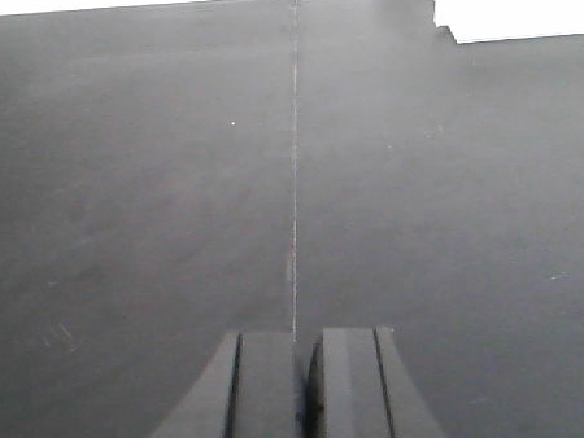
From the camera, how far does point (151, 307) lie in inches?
13.31

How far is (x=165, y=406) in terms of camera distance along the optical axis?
283 mm

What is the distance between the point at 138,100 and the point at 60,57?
0.511 feet

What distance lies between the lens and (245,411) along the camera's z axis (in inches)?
3.55

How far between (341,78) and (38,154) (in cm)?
25.6

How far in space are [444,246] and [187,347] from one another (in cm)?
15.1

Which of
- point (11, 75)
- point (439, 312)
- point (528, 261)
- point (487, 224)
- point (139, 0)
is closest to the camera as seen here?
point (439, 312)

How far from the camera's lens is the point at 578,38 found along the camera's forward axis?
585 millimetres

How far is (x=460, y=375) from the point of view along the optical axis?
11.20 inches

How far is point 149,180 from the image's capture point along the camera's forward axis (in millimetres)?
442

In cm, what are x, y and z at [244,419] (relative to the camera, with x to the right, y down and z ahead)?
(-0.6, 2.8, 8.9)

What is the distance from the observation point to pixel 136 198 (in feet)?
1.394

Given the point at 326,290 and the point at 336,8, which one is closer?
the point at 326,290

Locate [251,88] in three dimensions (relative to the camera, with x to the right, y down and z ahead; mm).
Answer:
(-35, -114, 556)

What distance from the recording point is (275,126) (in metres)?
0.493

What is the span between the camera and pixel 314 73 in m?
0.572

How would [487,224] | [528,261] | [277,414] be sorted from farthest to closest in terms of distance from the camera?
[487,224], [528,261], [277,414]

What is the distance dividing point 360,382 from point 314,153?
365 millimetres

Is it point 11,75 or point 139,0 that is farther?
point 139,0

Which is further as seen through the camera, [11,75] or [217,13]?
[217,13]

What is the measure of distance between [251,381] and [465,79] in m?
0.482

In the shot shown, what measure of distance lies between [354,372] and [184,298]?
0.829 ft

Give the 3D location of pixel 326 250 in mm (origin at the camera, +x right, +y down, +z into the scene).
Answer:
(20, 18, 363)
